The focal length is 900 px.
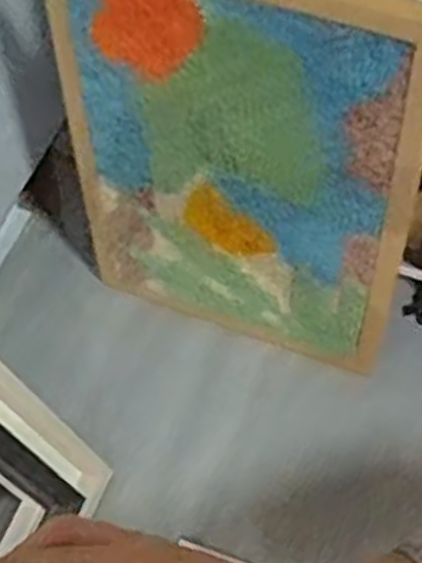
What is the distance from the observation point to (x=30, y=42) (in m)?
0.81

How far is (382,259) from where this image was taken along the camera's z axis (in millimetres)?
711

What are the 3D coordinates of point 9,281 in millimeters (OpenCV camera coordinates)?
(-181, 2, 829)

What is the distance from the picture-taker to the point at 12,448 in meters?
0.68

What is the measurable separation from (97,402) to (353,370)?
0.23m

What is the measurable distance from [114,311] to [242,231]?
148mm

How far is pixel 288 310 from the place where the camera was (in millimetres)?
794

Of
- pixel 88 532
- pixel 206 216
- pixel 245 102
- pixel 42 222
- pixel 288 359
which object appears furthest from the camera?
pixel 42 222

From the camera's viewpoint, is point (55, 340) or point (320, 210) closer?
point (320, 210)

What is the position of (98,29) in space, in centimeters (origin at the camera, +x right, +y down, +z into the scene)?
(-7.7, -17.1, 65.6)

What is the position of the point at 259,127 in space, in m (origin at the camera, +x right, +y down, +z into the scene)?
(0.035, -0.106, 0.652)

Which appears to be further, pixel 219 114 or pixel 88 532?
pixel 219 114

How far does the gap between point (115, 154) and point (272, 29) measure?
0.656 ft

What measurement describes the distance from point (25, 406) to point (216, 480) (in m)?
0.19

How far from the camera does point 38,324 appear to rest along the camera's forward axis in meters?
0.81

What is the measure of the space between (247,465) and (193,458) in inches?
1.88

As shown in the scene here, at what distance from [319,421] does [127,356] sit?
179 mm

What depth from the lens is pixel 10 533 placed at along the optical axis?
71.4 centimetres

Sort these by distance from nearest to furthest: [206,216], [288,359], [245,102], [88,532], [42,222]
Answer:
[88,532] → [245,102] → [206,216] → [288,359] → [42,222]

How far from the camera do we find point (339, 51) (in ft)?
1.92

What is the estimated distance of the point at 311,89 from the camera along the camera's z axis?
0.61 meters

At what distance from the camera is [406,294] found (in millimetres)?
851

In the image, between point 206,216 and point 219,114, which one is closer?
point 219,114
